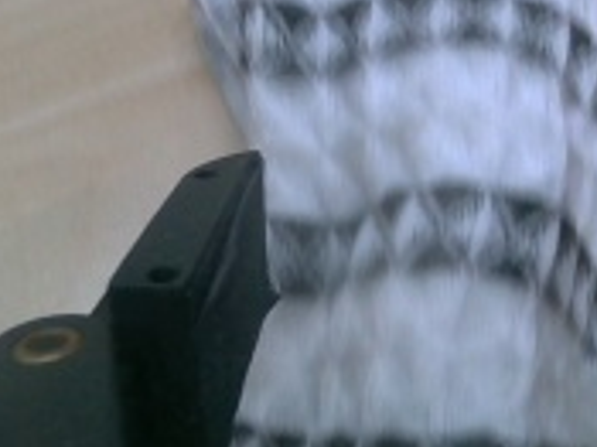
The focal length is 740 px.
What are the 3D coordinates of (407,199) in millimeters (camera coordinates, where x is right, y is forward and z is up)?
(14, 92, 3)

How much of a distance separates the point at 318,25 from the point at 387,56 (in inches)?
0.50

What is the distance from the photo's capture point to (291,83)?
0.106 m

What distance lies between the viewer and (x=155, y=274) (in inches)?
2.85

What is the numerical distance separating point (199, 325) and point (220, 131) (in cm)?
7.8

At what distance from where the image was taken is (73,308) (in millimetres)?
132

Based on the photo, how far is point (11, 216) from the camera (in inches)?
5.41

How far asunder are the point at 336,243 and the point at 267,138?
0.067 feet

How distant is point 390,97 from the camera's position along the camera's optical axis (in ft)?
0.321

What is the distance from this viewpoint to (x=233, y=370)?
8.0 centimetres

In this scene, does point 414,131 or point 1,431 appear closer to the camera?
point 1,431

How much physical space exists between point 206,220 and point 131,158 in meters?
0.067

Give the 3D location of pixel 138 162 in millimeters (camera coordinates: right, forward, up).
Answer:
(-30, 142, 12)

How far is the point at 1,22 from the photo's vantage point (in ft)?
0.494

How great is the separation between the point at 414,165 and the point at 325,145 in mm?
14

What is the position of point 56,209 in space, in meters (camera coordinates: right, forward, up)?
(-0.043, 0.138, 0.003)

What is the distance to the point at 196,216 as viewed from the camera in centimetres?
8.0

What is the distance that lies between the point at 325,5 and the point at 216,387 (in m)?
0.059

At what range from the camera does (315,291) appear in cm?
9.6
